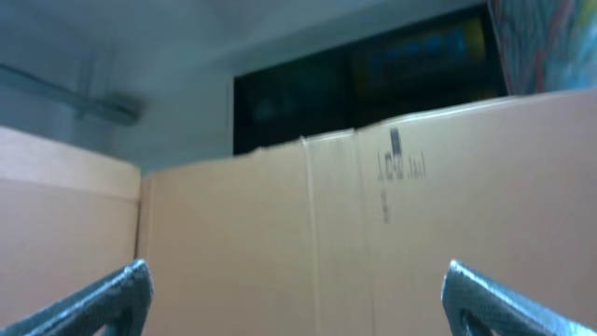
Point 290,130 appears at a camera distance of 115.4 inches.
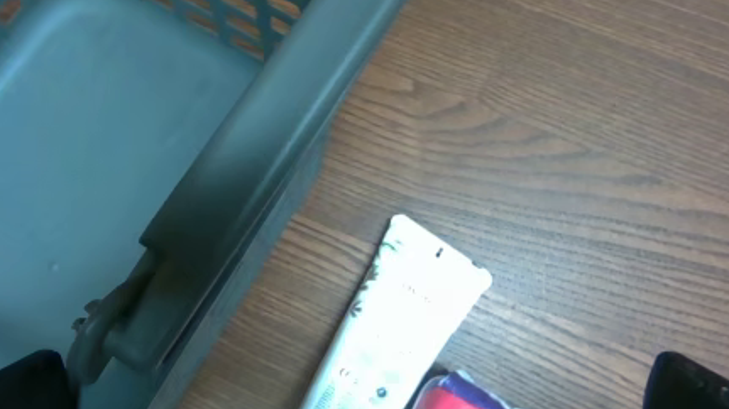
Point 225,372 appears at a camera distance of 14.1 inches.
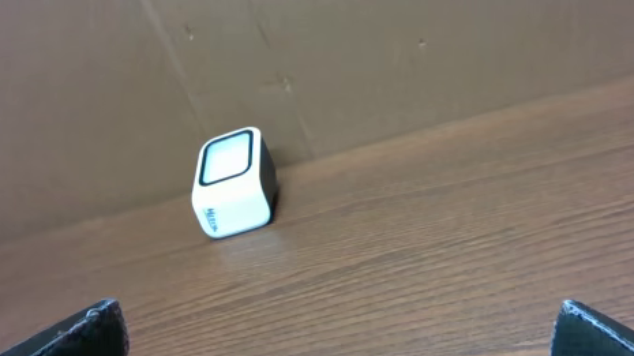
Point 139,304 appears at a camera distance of 19.4 inches.
